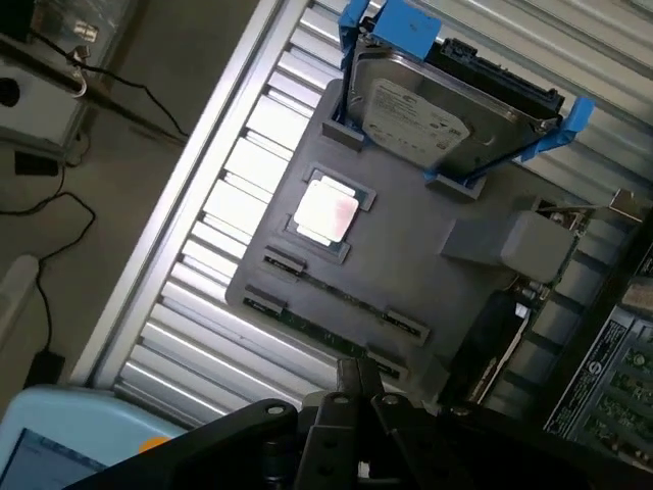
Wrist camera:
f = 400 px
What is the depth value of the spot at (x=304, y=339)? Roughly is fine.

0.34 metres

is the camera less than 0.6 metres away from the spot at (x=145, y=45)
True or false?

false

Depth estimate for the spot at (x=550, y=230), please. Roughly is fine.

0.19 metres

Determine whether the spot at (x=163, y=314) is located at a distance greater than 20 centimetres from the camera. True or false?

true

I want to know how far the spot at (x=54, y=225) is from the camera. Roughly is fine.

1.21 metres

